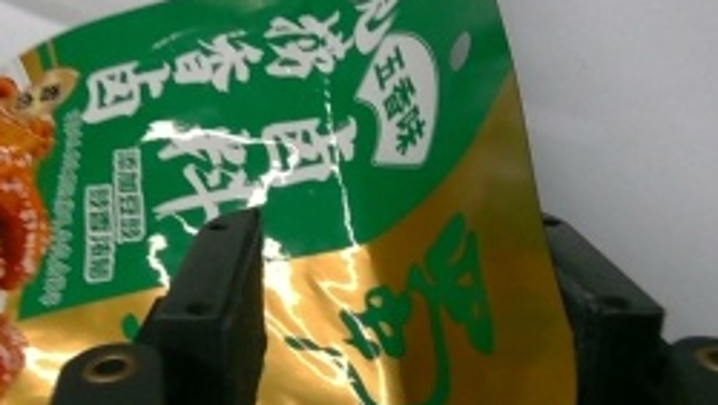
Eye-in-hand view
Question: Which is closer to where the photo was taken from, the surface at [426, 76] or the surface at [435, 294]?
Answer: surface at [435, 294]

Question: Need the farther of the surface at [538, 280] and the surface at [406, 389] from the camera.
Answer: surface at [406, 389]

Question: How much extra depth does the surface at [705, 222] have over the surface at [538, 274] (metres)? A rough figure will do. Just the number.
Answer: 0.05

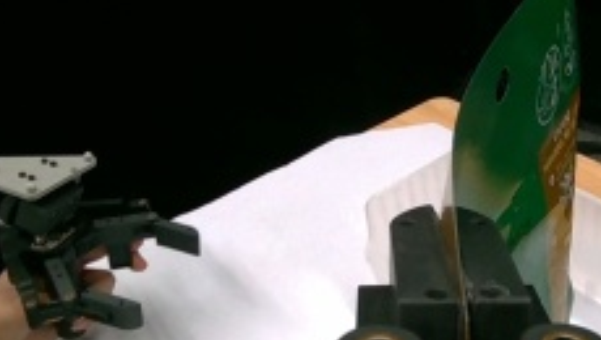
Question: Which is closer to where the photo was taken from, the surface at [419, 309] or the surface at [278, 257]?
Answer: surface at [419, 309]

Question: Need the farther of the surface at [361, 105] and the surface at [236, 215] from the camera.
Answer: surface at [361, 105]

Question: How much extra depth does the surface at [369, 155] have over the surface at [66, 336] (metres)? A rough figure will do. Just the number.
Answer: 0.18

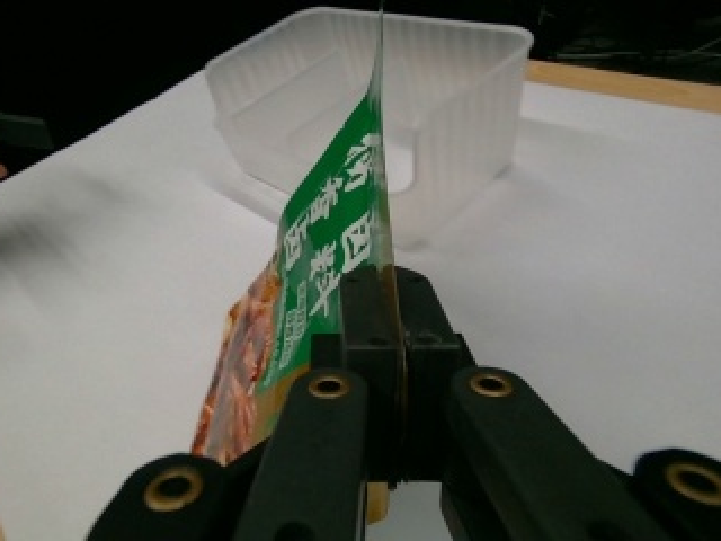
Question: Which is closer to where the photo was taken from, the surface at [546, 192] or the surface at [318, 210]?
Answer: surface at [318, 210]

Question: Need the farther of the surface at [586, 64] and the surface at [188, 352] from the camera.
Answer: surface at [586, 64]

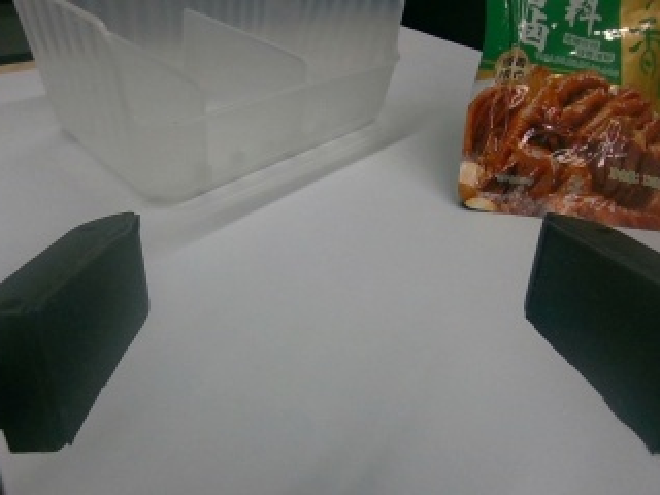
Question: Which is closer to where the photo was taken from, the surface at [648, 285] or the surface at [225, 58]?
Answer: surface at [648, 285]

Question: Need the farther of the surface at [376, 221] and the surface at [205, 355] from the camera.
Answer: surface at [376, 221]

